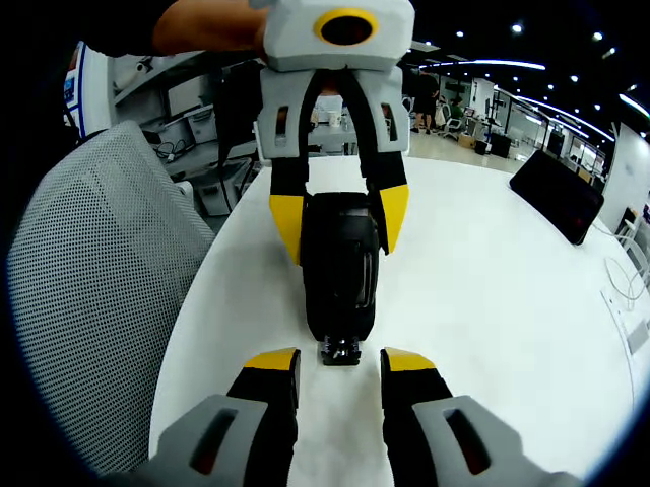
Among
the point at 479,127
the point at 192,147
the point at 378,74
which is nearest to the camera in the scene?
the point at 378,74

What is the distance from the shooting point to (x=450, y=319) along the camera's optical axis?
0.498 ft

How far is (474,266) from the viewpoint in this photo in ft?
0.64

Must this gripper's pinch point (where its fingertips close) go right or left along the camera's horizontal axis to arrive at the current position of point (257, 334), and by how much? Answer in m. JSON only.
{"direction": "left", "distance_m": 0.062}

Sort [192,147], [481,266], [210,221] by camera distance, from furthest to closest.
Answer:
[210,221] > [192,147] > [481,266]

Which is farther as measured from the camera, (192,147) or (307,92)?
(192,147)

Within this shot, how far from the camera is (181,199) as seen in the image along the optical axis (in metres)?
0.21

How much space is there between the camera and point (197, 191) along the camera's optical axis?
3.925 feet

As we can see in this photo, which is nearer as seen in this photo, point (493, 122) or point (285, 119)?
point (285, 119)

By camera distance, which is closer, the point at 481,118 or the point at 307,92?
the point at 307,92

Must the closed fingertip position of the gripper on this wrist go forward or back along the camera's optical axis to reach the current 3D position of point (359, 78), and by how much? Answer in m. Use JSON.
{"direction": "back", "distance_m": 0.024}

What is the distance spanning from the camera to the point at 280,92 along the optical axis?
10.0 centimetres

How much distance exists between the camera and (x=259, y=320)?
0.16 meters

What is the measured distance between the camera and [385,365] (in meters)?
0.09

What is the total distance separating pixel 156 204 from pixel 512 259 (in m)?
0.42

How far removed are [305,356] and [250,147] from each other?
3.104 ft

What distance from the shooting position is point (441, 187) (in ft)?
1.09

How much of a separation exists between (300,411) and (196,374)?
3.28 inches

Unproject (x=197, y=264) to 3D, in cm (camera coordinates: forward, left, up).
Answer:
(22.3, 16.4, -1.8)

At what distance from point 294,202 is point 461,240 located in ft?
0.67

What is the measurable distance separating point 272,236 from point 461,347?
8.57 inches

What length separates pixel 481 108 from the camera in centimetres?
355.4

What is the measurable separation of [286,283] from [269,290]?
17 millimetres

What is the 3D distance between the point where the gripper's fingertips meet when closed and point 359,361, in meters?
0.02

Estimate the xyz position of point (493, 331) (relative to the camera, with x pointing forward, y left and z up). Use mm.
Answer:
(137, -135, -70)

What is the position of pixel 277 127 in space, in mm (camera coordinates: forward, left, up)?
(109, 33, 72)

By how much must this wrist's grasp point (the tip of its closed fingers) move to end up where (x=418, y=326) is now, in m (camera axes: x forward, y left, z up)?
(0.025, -0.062, 0.002)
